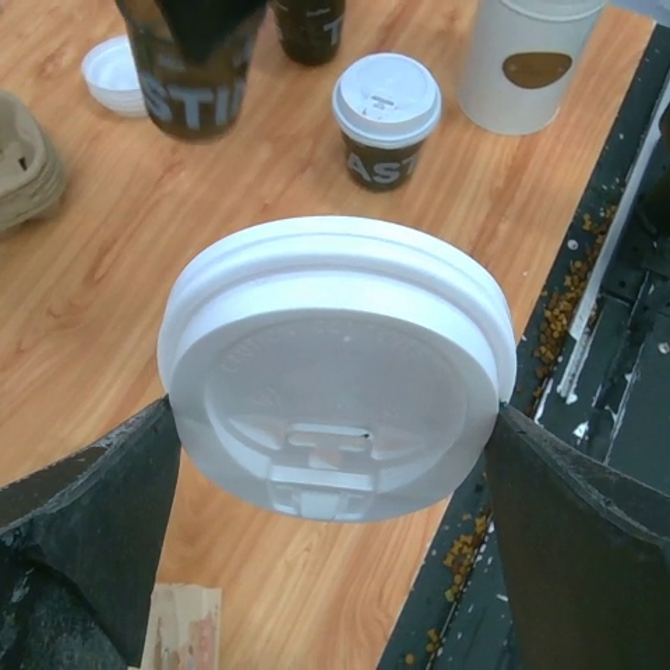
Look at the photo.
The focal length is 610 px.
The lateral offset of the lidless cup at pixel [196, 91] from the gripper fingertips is 3.5 in to the left.
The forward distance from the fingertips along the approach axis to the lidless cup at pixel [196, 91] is 10.9 in.
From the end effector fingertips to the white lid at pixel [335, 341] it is 1.3 in.
